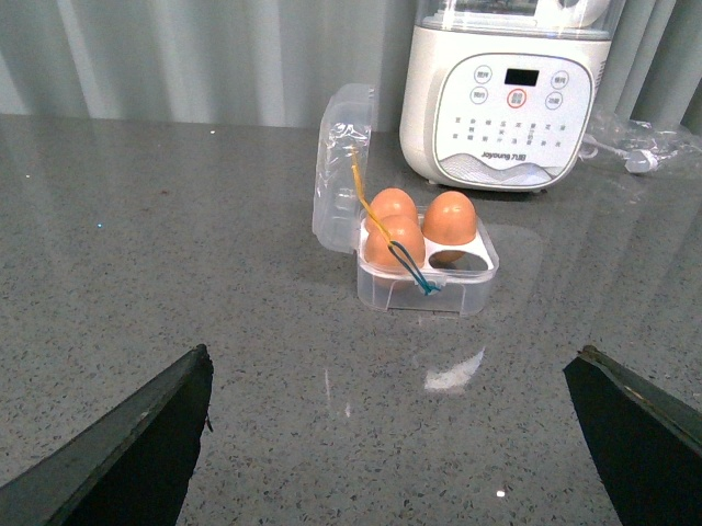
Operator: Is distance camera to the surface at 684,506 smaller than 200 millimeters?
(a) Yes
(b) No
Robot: a
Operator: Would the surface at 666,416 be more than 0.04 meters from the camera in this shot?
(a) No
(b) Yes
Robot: b
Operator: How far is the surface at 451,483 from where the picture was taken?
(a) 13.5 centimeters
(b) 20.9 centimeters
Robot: b
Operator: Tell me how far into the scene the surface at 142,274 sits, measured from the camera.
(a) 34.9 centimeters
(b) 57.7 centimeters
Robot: a
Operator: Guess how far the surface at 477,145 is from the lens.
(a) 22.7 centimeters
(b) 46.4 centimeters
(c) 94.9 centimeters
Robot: b
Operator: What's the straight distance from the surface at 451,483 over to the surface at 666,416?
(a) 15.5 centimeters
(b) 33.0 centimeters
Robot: a
